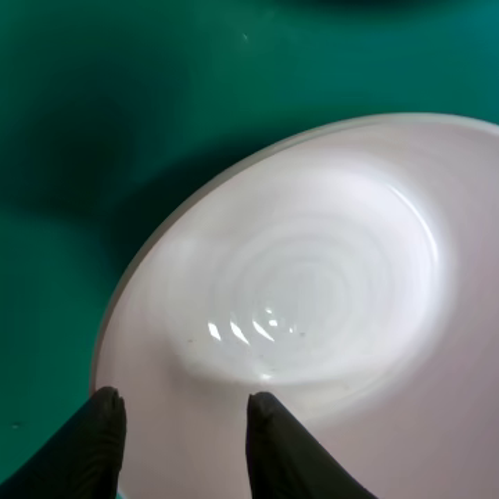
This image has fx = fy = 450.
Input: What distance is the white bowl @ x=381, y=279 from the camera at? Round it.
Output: 14 cm
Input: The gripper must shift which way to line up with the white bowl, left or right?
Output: right
